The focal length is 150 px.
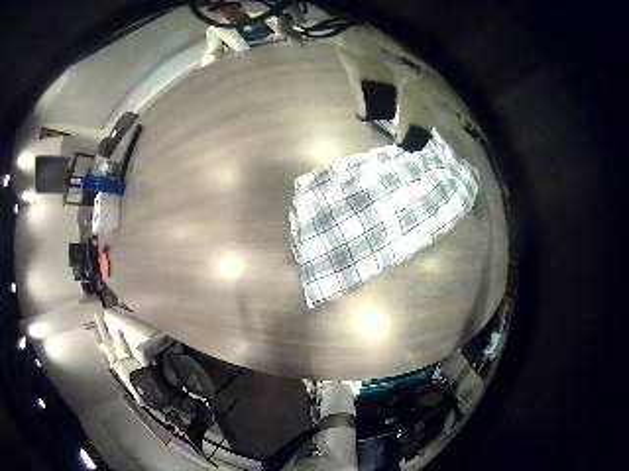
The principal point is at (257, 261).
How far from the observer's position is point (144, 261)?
433mm

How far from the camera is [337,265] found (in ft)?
0.66

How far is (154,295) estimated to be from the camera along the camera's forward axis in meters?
0.43

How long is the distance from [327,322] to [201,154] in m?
0.48

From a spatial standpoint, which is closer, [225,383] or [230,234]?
[230,234]

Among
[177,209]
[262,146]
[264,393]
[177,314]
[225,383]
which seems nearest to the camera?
[262,146]

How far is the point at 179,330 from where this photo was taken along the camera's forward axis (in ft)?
1.29

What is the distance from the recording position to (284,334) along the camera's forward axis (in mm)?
276

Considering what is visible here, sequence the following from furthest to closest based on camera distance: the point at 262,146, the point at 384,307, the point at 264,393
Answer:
the point at 264,393 > the point at 262,146 > the point at 384,307

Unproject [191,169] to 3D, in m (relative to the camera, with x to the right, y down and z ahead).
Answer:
(-0.168, -0.240, 0.327)

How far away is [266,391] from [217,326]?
1.53 meters

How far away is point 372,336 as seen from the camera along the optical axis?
0.21 metres

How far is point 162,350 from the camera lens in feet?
3.58

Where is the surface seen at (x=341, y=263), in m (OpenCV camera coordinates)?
(0.124, 0.004, 0.197)

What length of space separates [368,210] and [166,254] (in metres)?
0.47

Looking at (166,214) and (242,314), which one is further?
(166,214)

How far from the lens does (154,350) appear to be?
103.2 cm

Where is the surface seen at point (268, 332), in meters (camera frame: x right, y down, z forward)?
(0.026, 0.150, 0.288)

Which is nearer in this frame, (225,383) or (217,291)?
(217,291)

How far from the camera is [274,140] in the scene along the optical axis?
246 mm

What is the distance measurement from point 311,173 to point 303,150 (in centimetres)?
6.2

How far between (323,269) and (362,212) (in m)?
0.10

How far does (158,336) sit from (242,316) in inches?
56.70
